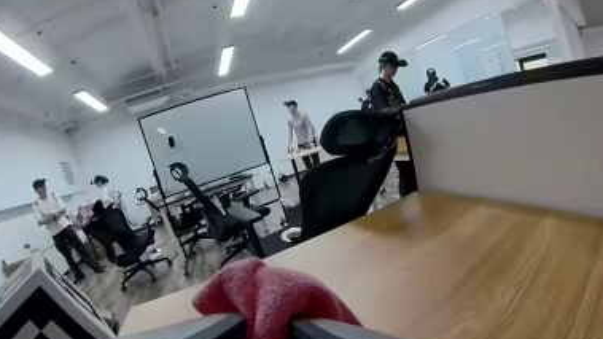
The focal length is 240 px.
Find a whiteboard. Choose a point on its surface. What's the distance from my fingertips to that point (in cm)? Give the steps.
Where the fingertips would meet: pixel (256, 314), depth ≈ 10.7 cm
Whiteboard: pixel (213, 132), depth ≈ 252.4 cm
Ahead = object depth - fingertip depth = 252.4 - 10.7 = 241.7 cm
Right of the fingertips ≈ -62.0 cm
Down from the fingertips ≈ -80.3 cm
Total distance = √(ahead² + right² + down²) = √(241.7² + (-62.0)² + (-80.3)²) = 262.1 cm
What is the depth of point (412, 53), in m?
4.582
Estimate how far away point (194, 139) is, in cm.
248.5
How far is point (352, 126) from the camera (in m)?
0.661
